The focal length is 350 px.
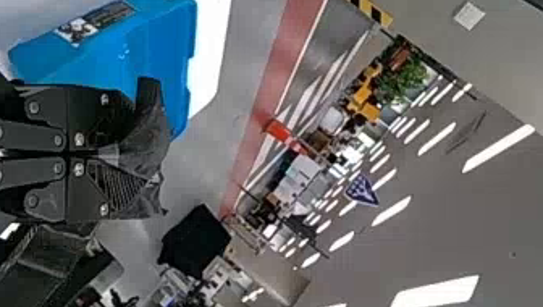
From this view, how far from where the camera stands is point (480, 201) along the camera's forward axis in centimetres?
390.9

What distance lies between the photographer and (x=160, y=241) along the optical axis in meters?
4.48

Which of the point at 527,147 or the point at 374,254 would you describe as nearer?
the point at 527,147

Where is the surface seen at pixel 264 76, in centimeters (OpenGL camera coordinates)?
(-7.4, 76.7, -349.7)

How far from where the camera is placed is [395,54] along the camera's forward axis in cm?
910.9

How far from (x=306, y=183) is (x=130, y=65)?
7366 mm

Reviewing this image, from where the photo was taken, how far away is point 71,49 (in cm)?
34.9

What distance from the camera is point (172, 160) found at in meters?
2.99

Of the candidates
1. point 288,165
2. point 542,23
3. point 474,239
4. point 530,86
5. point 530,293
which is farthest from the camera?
point 288,165

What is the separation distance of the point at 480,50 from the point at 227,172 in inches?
129.58

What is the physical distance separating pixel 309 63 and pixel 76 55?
416.7 cm

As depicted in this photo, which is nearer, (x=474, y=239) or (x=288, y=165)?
(x=474, y=239)

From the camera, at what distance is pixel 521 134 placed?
4112 mm

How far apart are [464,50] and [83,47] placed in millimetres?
2421

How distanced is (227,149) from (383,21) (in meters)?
2.29

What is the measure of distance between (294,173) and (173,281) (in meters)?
3.36

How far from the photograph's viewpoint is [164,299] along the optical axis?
20.013ft

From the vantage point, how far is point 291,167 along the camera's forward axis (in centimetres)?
780.9

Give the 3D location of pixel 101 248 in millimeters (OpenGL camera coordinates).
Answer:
(-1286, -715, -2575)

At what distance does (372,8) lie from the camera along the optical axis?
8.029ft

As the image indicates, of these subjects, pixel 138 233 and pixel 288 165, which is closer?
pixel 138 233

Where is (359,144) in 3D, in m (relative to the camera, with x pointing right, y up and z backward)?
(2.152, 0.216, -8.672)

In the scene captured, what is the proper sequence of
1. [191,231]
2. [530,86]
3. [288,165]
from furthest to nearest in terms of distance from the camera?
[288,165]
[191,231]
[530,86]
